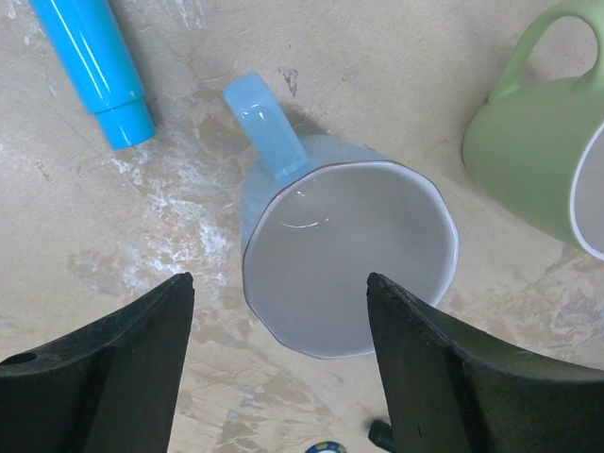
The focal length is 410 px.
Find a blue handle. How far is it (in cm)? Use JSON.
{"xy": [251, 101], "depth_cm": 13.9}
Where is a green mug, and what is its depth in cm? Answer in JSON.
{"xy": [568, 146], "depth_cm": 17.0}
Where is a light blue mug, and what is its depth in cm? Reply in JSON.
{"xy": [307, 222], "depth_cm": 24.9}
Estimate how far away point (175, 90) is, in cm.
22.4
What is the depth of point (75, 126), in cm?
22.3
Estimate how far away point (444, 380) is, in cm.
7.9
